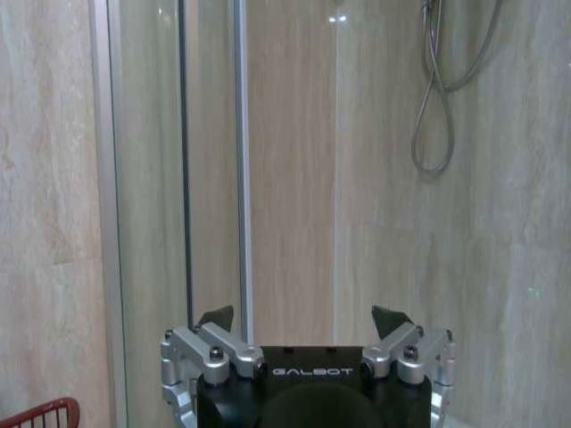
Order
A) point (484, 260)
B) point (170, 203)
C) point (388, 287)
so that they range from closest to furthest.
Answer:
point (170, 203)
point (484, 260)
point (388, 287)

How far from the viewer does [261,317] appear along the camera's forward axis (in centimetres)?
102.6

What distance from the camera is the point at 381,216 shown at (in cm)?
107.9

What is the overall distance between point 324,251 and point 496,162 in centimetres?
65.3

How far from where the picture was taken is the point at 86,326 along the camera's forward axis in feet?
2.153

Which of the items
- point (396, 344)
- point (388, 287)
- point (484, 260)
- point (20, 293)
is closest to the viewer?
point (396, 344)

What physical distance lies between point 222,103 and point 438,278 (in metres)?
0.808

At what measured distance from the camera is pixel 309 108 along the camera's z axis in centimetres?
114.1

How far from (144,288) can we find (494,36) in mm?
1092

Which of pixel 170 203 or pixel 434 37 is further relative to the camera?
pixel 434 37

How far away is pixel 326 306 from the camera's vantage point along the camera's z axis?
4.141 feet

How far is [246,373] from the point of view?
0.415 ft

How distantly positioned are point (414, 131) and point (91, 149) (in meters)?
0.945

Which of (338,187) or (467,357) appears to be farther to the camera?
(338,187)

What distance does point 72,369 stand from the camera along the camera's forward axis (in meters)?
0.643

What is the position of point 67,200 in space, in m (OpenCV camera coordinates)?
(-0.478, -0.027, 0.618)

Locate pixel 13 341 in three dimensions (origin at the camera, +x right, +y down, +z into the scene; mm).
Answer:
(-550, 187, 574)

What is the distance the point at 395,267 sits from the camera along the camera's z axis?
1048mm

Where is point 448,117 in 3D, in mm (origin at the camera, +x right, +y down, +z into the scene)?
(506, -238, 917)

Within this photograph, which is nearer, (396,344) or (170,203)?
(396,344)

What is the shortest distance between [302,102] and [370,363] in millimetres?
1055

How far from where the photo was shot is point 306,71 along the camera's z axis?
1.118 metres

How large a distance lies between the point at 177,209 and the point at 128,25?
1.124 feet
